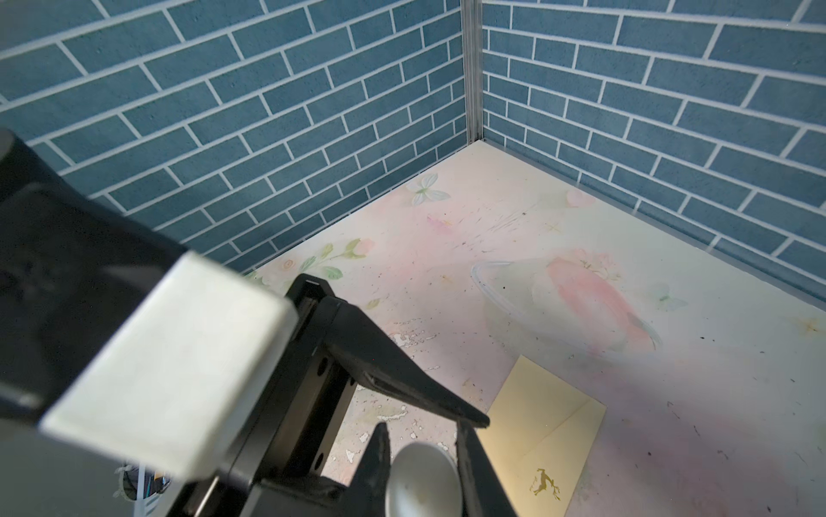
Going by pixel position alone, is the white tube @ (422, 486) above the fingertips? No.
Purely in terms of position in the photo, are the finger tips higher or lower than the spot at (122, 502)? In the photo, the finger tips appear higher than the spot at (122, 502).
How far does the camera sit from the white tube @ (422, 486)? Somewhere near 8.1 cm.
